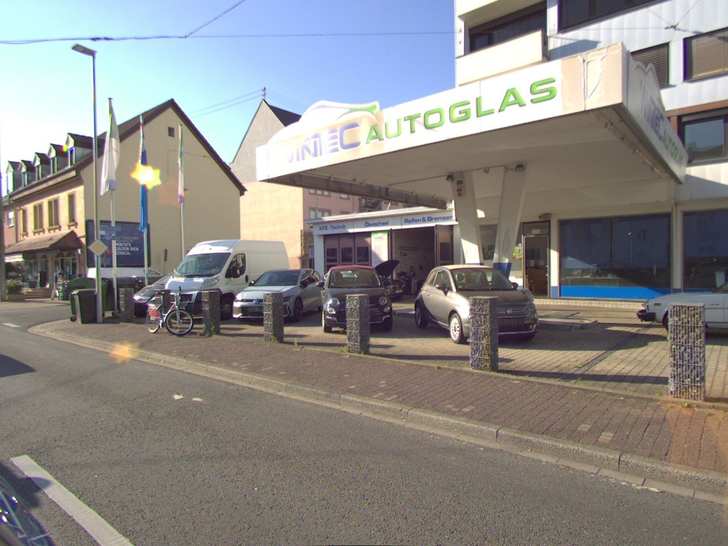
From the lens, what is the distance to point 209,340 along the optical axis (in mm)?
10270

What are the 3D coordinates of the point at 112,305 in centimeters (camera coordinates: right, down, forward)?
(-937, 120, 1687)

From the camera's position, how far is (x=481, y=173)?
12.7 m

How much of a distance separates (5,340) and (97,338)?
290 centimetres

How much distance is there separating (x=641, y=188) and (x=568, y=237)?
284 centimetres

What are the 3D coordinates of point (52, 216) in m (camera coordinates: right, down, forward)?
(-21.41, -3.76, 31.10)

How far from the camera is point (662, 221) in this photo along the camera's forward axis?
14.5m

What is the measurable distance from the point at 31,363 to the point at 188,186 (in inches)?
1033

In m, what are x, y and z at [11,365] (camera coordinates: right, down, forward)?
(-6.37, 1.62, 8.18)

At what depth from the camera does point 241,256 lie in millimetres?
14178

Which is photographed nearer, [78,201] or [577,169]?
[577,169]

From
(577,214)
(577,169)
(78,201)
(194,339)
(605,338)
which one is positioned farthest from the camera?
(78,201)

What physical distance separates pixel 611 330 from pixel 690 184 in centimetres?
649

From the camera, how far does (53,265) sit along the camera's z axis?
103ft

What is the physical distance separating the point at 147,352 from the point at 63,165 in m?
28.7

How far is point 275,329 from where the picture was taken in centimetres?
921

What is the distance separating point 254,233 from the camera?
45476mm

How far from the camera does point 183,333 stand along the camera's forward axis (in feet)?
35.4

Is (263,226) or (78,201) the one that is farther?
(263,226)

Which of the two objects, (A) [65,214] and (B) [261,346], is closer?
(B) [261,346]

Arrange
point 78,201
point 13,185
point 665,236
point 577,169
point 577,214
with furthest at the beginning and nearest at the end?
point 13,185 → point 78,201 → point 577,214 → point 665,236 → point 577,169

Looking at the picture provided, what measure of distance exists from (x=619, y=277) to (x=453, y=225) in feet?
22.5

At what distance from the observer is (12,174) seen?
37681 mm
